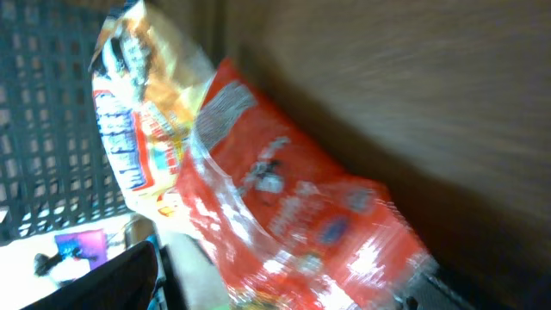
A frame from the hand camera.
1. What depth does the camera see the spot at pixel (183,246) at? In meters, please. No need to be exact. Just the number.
0.41
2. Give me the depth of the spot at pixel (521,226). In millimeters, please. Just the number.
67
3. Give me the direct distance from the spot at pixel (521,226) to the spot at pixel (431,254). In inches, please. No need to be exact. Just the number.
1
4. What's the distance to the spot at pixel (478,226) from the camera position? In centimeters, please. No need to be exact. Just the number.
8
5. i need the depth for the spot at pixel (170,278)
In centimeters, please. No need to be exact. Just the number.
50
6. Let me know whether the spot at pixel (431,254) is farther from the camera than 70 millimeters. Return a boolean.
True
